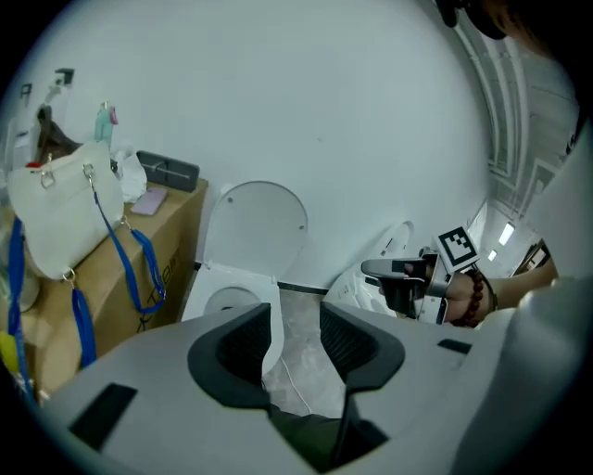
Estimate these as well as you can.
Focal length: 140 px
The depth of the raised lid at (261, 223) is fifty-one centimetres.
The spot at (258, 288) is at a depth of fifty-eight centimetres.
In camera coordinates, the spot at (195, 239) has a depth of seventy-one centimetres.
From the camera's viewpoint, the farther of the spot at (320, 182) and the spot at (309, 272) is the spot at (309, 272).
